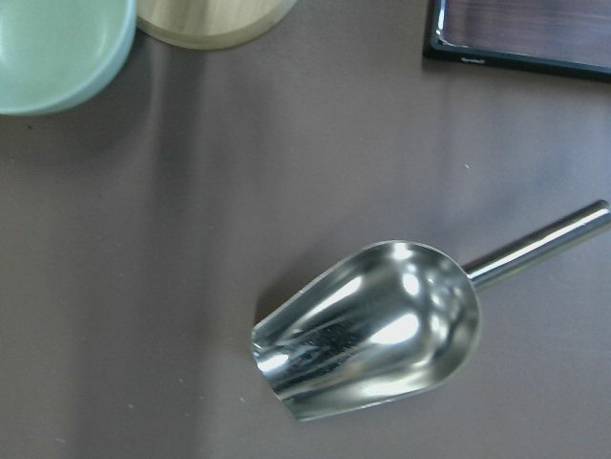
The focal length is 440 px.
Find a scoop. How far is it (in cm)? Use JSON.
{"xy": [372, 331], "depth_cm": 28.7}
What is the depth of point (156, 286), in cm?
30.2
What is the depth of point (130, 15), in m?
0.249
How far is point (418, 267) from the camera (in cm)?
27.7
